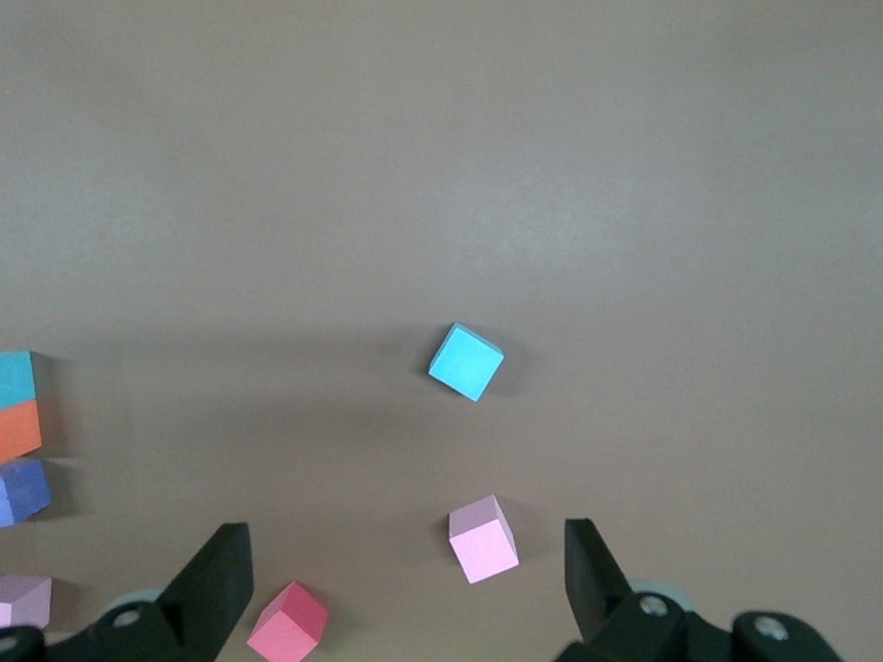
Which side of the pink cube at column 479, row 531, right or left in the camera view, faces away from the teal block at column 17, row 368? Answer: Right
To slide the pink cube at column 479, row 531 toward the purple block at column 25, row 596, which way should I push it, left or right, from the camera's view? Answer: Left
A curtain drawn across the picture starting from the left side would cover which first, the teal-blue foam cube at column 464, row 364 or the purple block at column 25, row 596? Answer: The purple block
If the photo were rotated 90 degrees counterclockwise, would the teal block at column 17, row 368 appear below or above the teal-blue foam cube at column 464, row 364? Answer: Below
